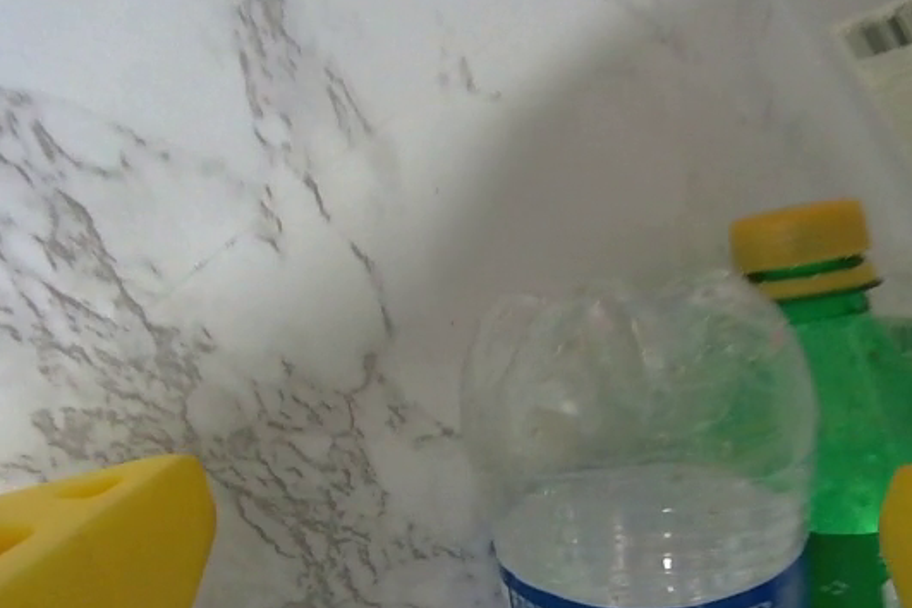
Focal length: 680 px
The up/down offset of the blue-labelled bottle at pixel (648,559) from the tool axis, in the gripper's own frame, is 16 millimetres down.
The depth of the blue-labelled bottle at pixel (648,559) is 104 millimetres.
